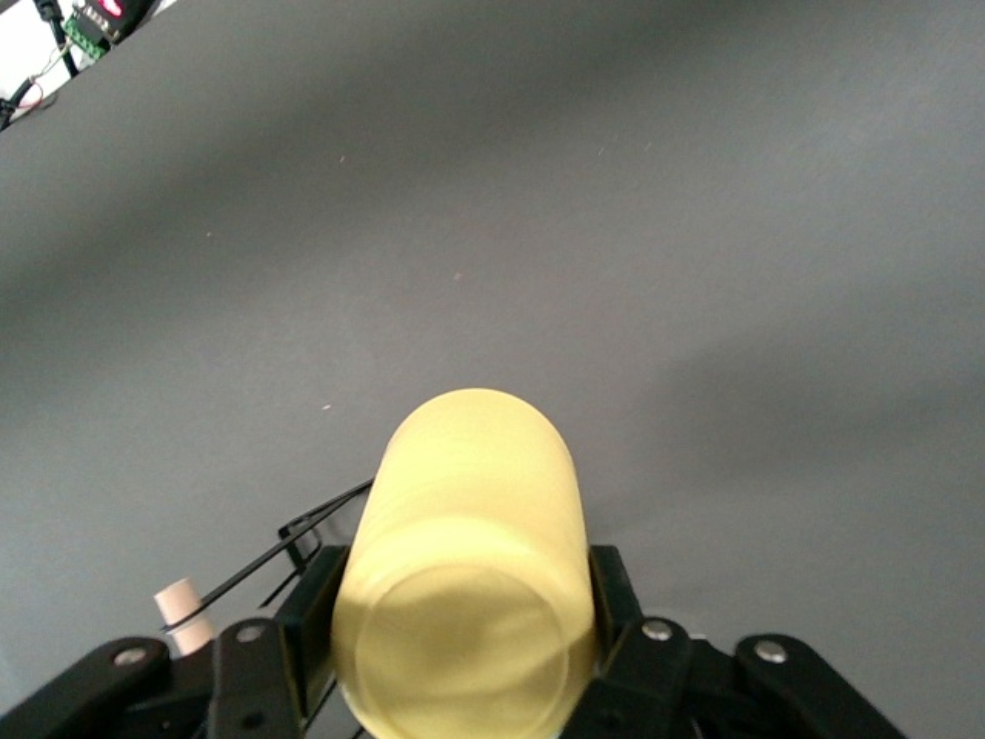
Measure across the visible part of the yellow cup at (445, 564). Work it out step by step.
True size ≈ 5.2 cm
Edges: (348, 564), (587, 564)
Size in pixels = 587 - 348 = 239 px
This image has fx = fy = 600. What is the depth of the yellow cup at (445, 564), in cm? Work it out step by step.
Distance = focal length · true size / size in pixels = 600 · 5.2 / 239 = 13.1 cm
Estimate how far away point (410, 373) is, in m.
0.403
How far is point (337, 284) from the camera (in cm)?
40.6
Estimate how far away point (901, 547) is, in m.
0.354
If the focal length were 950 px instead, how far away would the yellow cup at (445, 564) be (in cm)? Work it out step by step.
Distance = focal length · true size / size in pixels = 950 · 5.2 / 239 = 20.7 cm
